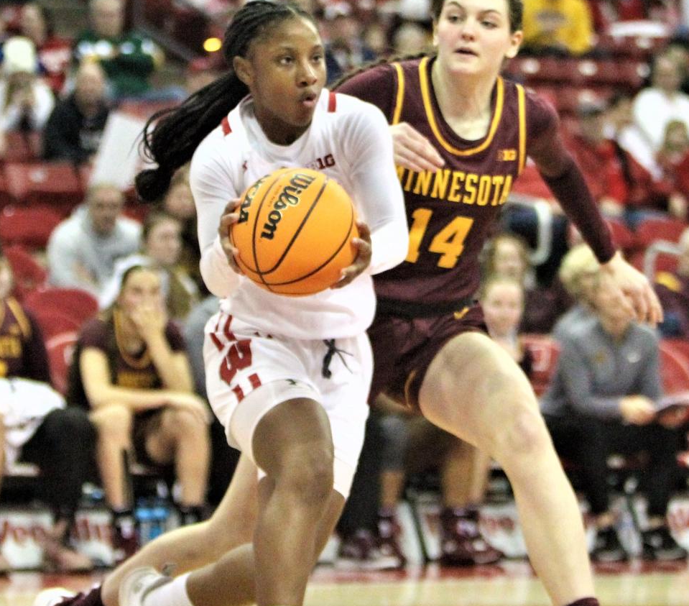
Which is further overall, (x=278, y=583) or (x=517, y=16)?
(x=517, y=16)

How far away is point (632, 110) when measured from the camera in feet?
77.5

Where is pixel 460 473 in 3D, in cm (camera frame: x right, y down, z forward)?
(58, 84, 1406)

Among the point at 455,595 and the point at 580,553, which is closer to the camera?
the point at 580,553

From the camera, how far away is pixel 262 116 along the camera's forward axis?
20.9ft

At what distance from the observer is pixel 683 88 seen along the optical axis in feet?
82.8

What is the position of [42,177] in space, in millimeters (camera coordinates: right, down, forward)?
(-1959, -812, 18421)

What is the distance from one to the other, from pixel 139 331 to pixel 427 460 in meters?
1.70

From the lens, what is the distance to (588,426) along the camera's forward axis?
14453mm

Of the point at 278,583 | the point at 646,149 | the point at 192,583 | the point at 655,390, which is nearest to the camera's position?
the point at 278,583

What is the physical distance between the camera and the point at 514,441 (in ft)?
21.9

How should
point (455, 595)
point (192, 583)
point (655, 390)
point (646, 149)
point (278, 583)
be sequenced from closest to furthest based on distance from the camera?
point (278, 583) → point (192, 583) → point (455, 595) → point (655, 390) → point (646, 149)

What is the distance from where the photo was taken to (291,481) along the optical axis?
5.81 m

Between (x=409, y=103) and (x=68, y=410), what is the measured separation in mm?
6019

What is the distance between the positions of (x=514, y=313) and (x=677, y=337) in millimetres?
2799

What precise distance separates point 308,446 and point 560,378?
9.03 m

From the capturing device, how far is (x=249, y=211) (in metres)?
5.86

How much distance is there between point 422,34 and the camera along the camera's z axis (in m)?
24.0

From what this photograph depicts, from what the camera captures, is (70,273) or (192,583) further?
(70,273)

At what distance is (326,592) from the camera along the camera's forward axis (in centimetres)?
1179

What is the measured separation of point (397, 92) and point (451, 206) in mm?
357

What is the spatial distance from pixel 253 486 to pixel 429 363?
0.65 m

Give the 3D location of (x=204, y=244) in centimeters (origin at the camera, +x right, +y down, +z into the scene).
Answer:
(-31, -13, 623)
